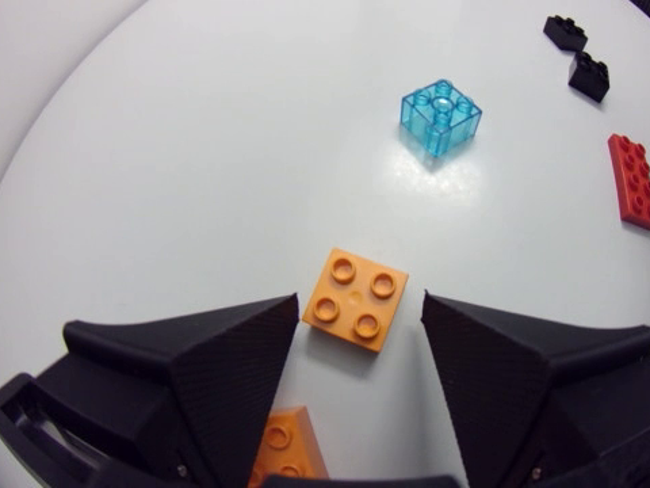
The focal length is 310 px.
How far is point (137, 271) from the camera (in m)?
0.140
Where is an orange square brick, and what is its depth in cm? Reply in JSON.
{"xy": [355, 298], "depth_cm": 10.9}
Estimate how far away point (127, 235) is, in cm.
15.0
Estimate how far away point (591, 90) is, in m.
0.170
